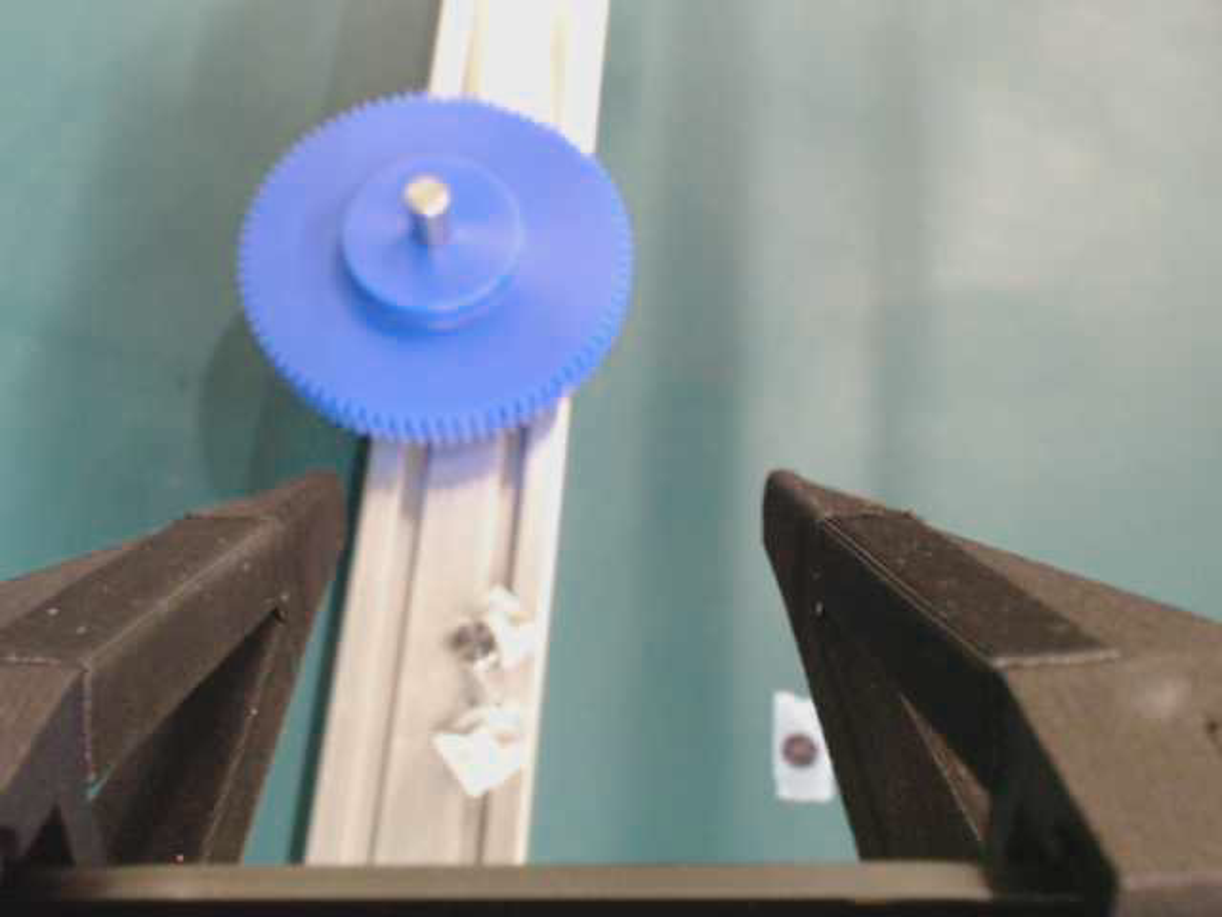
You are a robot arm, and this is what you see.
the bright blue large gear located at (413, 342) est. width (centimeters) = 11.5
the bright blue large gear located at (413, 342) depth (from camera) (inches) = 13.7
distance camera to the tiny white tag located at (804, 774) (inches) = 14.1
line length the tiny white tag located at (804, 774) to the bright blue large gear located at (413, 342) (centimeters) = 17.1
